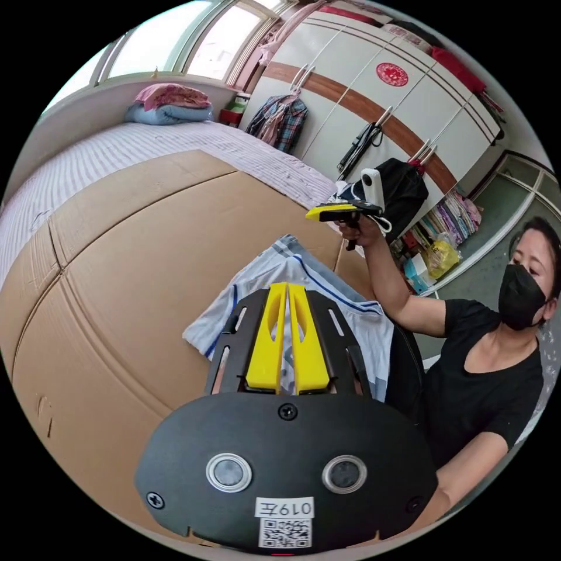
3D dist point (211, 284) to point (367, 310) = 42 cm
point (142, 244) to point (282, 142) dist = 200 cm
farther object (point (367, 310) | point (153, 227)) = Point (367, 310)
